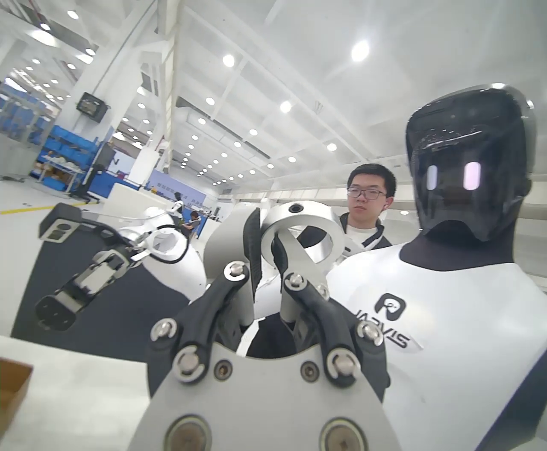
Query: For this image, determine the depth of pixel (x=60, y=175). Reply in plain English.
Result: Roughly 14.7 ft.
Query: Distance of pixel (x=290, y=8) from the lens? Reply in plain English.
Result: Approximately 10.6 ft.
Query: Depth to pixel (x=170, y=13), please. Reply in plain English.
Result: Roughly 12.9 ft from the viewpoint.
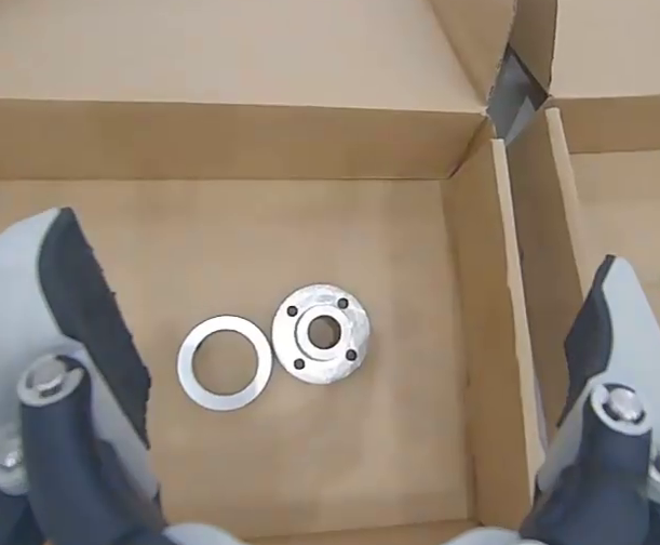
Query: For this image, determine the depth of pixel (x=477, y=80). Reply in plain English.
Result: Roughly 0.9 ft.
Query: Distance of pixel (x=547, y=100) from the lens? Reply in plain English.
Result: Approximately 0.9 ft.
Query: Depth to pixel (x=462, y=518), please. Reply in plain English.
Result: Roughly 1.0 ft from the viewpoint.
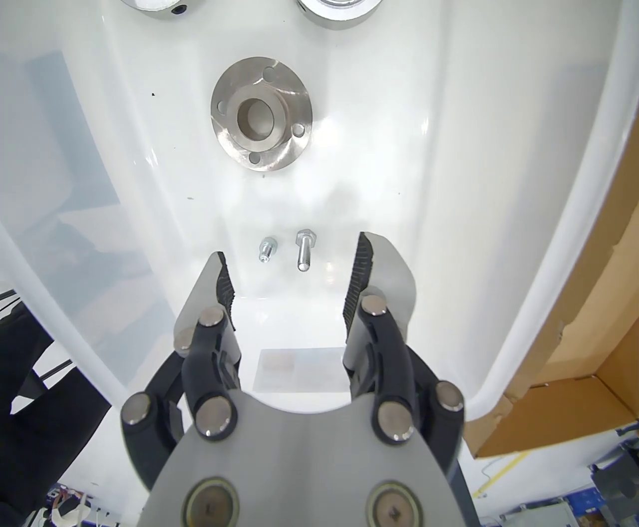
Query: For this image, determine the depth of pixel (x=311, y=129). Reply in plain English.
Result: Roughly 0.4 ft.
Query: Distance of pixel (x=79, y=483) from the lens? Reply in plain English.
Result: Approximately 9.1 ft.
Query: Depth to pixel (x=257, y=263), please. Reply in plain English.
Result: Roughly 0.6 ft from the viewpoint.
